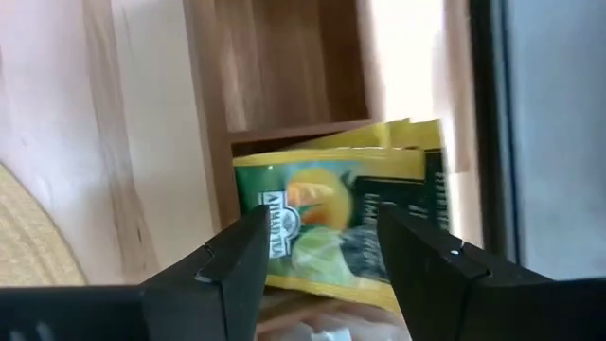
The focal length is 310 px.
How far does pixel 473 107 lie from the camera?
0.227 m

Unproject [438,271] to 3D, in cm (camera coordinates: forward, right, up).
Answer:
(6.9, 3.1, -2.3)

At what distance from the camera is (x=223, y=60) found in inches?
6.39

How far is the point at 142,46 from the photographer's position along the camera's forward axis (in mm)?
149

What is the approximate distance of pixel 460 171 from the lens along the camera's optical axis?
0.736 ft

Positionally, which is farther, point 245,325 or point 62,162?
point 62,162

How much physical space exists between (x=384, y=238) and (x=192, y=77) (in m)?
0.123

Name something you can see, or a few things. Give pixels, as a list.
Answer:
- yellow-green sachet (346, 223)

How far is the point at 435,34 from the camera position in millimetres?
213

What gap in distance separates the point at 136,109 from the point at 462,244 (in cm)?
14.8

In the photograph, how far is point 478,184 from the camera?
0.231 m

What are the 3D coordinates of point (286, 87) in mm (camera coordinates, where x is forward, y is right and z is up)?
(175, -8, 47)

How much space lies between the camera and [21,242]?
0.437 feet

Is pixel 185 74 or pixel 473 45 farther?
pixel 473 45

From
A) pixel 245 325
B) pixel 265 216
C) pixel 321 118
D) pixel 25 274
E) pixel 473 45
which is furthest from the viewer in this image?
pixel 473 45

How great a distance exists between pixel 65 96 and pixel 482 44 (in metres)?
0.259

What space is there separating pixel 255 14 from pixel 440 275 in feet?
0.508

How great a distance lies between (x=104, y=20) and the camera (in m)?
0.143
